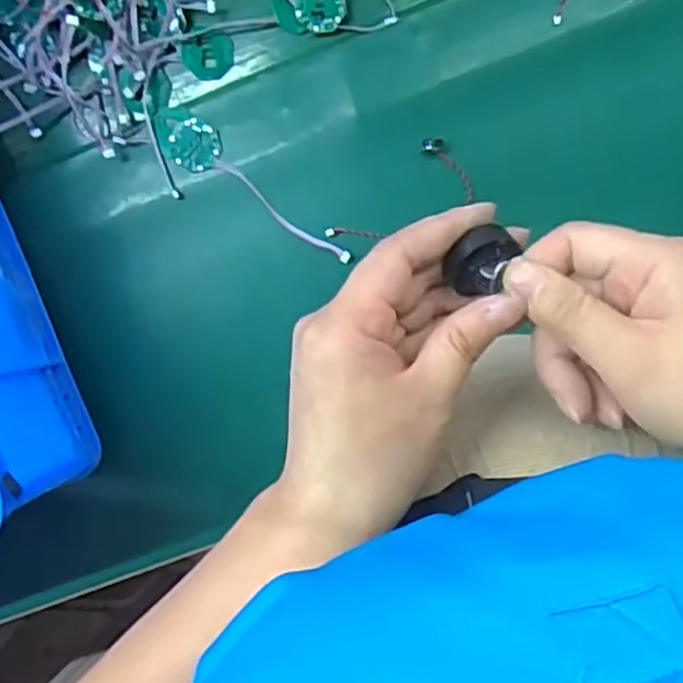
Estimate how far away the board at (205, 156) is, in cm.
50.6
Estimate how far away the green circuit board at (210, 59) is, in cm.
50.8
